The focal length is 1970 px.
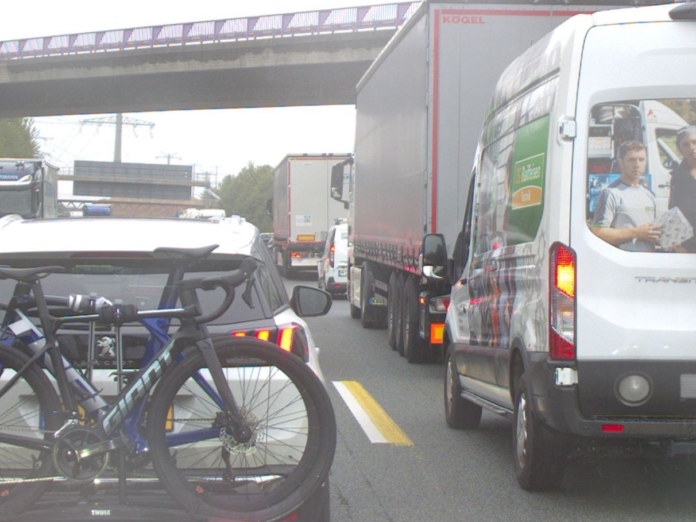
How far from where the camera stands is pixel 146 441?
7005mm

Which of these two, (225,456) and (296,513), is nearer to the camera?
(296,513)

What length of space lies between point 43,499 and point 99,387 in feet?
1.58

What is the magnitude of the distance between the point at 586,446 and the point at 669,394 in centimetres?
58

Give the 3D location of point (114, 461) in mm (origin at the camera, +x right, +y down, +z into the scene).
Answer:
(-821, 702, 6891)

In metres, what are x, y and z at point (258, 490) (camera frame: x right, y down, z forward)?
(-0.32, 0.81, 6.96)

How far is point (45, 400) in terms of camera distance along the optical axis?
22.6ft

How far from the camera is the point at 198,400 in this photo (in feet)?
24.2

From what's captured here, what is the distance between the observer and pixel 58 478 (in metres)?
6.92

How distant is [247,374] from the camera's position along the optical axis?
286 inches

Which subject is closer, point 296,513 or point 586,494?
point 296,513

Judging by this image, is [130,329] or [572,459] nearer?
[130,329]

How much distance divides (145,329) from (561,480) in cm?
414

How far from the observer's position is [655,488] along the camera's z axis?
10325 mm

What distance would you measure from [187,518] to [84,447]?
44cm

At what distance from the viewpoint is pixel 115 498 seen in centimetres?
692

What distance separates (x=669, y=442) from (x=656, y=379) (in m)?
0.33

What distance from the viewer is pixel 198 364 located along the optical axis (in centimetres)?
698

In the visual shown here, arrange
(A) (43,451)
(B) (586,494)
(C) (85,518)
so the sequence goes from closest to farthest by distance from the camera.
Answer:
(C) (85,518), (A) (43,451), (B) (586,494)

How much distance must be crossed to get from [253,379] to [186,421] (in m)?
0.49

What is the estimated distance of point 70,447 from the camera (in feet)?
22.7

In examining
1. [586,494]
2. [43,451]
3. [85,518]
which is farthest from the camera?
[586,494]

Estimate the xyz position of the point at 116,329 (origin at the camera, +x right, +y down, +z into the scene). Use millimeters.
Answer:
(-819, 243, 6943)
